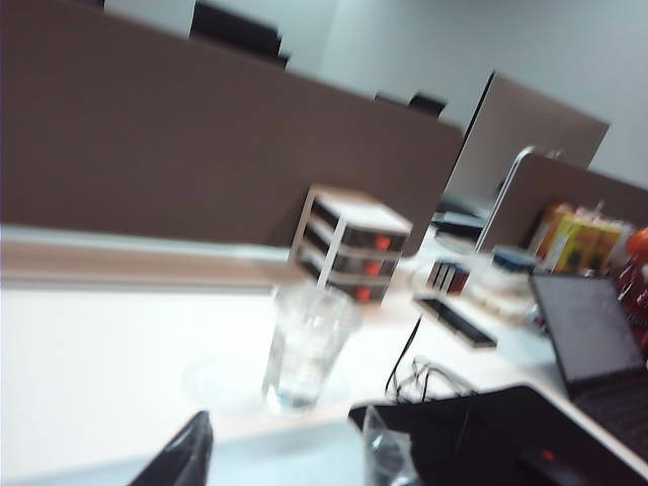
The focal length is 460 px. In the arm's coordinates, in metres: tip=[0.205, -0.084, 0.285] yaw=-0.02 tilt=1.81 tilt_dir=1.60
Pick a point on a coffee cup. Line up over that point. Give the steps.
Coffee cup: pixel (305, 347)
Where the gripper would land: below the picture
Gap right in the picture ≈ 0.023 m
Gap up in the picture ≈ 0.341 m
Picture right, in the arm's axes = (cos(yaw), sin(yaw)) = (cos(-0.02), sin(-0.02)) = (1.000, -0.020)
Picture up, in the arm's axes = (-sin(yaw), cos(yaw)) = (0.020, 1.000)
Move = gap right × picture right + gap up × picture up = 0.023 × (1.000, -0.020) + 0.341 × (0.020, 1.000) = (0.030, 0.341) m
New position = tip + move = (0.205, -0.084) + (0.030, 0.341) = (0.235, 0.257) m
Length of the move = √(0.030² + 0.341²) = 0.342 m
Lined up to begin with (within 0.02 m)? 0.342 ≥ 0.02, so no
